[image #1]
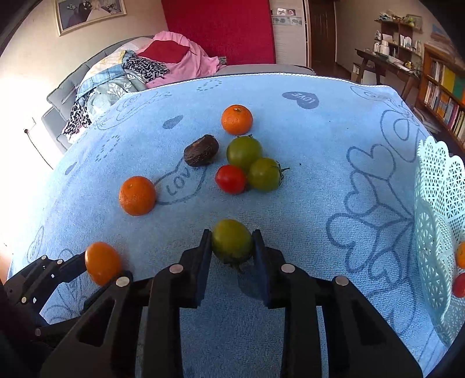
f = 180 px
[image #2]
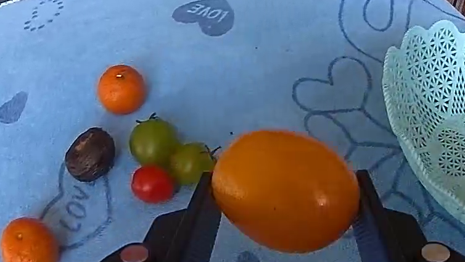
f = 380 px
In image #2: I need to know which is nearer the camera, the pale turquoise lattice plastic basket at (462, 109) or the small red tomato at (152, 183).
the small red tomato
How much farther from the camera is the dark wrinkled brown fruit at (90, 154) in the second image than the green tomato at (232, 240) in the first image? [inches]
4.8 inches
